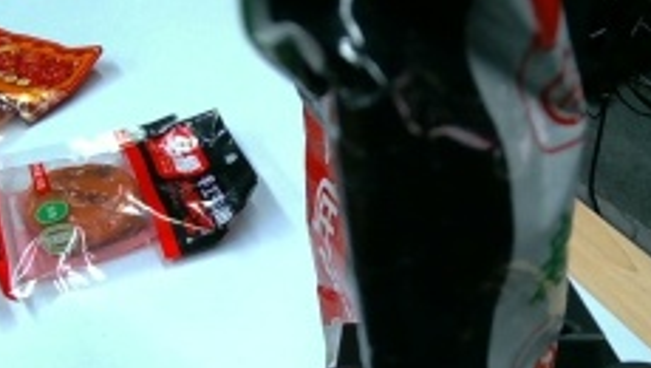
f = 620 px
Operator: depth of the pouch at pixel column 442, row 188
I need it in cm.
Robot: 4.5 cm
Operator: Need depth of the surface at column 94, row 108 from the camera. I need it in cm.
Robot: 47.0 cm
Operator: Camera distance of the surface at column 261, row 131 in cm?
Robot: 44.9 cm
